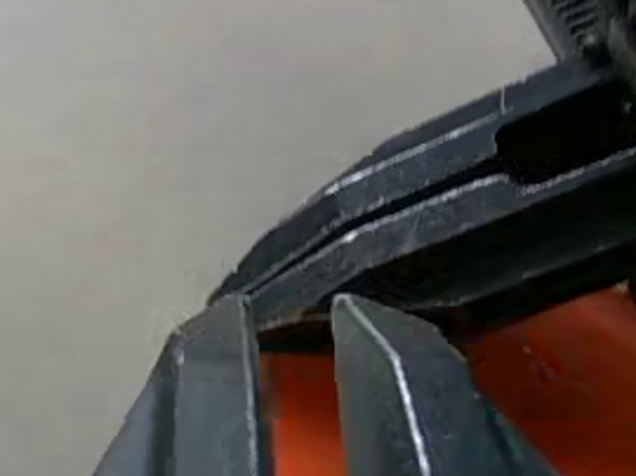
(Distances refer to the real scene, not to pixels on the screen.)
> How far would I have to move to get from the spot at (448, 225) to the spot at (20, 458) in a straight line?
Approximately 7.2 centimetres.
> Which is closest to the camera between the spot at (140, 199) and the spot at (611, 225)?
The spot at (611, 225).
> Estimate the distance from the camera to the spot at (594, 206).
Approximately 13.8 centimetres.
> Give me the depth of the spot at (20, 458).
Approximately 13.4 centimetres.
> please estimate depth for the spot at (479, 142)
Approximately 14.3 centimetres.
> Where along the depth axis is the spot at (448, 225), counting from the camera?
Approximately 13.6 centimetres.
